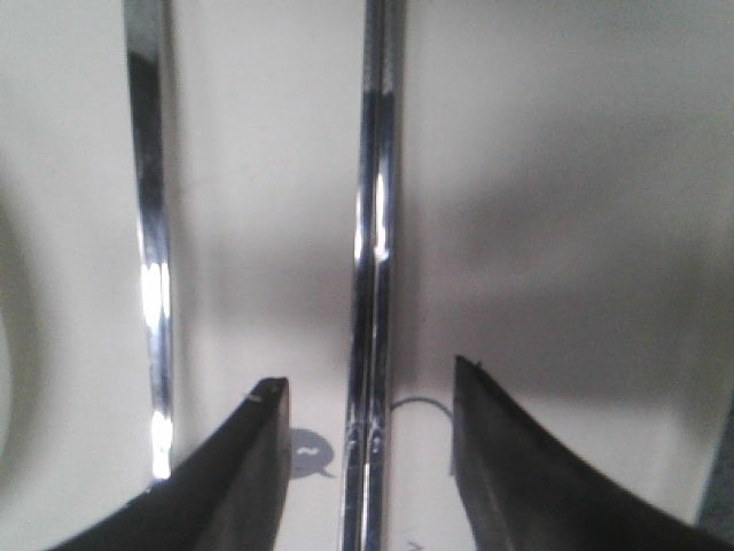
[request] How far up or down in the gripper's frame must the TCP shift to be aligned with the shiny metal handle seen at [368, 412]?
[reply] Down 0.022 m.
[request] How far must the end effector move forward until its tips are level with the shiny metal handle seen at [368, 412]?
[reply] About 0.033 m.
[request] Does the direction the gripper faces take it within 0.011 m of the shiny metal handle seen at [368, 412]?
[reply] no
